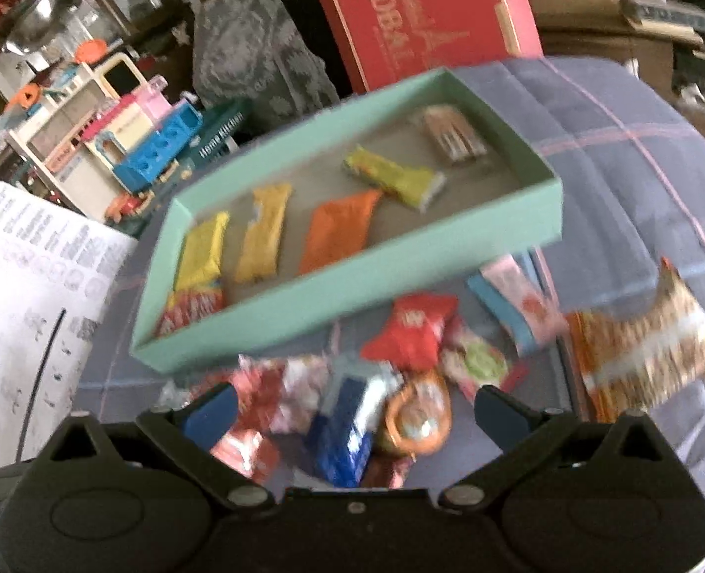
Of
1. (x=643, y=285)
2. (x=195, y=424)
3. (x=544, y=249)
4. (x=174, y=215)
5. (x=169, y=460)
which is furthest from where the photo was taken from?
(x=174, y=215)

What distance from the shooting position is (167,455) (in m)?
0.064

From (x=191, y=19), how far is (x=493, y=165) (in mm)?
1328

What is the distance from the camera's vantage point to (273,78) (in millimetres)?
911

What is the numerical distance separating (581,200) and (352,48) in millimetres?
483

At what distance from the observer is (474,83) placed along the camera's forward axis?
0.421 metres

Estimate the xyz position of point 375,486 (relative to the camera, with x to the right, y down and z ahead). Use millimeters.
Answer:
(14, 121, 200)

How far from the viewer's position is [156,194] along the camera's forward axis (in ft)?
2.557

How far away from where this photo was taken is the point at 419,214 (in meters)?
0.316

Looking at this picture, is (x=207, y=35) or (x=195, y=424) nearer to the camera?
(x=195, y=424)

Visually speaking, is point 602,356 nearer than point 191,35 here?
Yes

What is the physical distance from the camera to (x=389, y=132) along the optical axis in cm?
40.8

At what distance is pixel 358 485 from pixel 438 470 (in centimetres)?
5.0

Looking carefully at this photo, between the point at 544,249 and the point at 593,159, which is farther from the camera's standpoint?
the point at 593,159

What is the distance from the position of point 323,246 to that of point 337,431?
0.155m

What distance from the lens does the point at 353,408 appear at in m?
0.220

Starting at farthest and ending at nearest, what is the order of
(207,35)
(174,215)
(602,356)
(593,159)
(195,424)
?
1. (207,35)
2. (174,215)
3. (593,159)
4. (602,356)
5. (195,424)

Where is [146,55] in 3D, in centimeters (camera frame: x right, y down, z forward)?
(-77.1, -87.6, 102.1)

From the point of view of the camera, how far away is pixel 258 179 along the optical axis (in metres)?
0.439

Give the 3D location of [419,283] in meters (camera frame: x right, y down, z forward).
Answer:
(0.049, -0.002, 0.270)

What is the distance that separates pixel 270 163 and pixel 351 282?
247 mm

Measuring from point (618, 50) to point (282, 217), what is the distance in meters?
0.659

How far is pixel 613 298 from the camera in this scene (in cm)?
20.5
